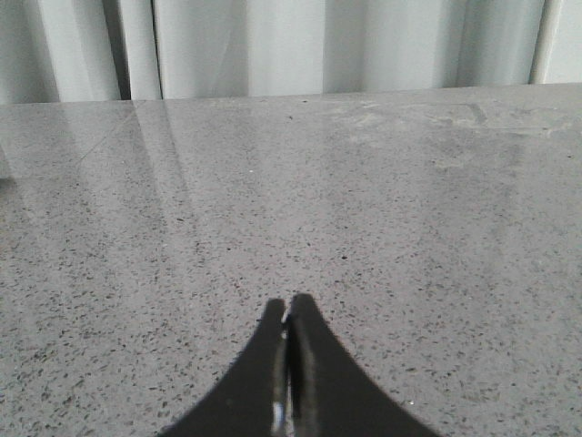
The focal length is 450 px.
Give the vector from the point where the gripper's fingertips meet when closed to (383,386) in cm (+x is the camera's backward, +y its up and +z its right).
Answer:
(-7.5, -4.4, 3.7)

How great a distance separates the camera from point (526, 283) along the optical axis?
9.76 inches

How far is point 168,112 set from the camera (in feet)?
1.92

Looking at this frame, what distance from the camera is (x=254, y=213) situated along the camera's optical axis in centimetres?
33.2

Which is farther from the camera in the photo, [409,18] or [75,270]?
[409,18]

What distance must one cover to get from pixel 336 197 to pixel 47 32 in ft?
1.64

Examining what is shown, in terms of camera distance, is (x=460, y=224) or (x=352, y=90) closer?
(x=460, y=224)

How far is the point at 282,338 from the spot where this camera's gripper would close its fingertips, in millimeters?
27

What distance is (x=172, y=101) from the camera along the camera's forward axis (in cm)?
63.1

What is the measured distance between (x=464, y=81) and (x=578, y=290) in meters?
0.49

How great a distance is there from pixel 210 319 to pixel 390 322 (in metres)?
0.09

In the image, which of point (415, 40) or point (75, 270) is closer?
point (75, 270)

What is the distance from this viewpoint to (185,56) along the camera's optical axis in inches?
24.39

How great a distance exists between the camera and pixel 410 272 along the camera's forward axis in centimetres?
26.0

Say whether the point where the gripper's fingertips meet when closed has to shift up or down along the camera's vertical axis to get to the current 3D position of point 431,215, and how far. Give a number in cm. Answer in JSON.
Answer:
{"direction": "up", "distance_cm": 2.7}

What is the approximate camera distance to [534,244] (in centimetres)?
28.3

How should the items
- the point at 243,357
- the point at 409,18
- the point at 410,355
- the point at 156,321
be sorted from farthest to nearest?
the point at 409,18, the point at 156,321, the point at 410,355, the point at 243,357

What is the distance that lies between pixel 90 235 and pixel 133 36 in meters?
0.39

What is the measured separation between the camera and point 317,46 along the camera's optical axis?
61.4cm

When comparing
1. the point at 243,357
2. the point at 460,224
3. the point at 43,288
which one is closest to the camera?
the point at 243,357

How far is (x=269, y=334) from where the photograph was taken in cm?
9.2

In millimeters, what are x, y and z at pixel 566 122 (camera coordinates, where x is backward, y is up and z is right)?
(-490, 93, 301)

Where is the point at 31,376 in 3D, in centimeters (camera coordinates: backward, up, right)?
(-20.3, -7.6, -11.5)

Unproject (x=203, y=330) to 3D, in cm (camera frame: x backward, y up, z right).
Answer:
(-22.5, -6.1, -4.2)

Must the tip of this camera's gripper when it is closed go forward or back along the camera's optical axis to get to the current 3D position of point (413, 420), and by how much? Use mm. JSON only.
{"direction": "back", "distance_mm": 52}

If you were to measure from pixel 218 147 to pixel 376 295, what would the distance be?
27.4cm

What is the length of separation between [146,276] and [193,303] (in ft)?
0.14
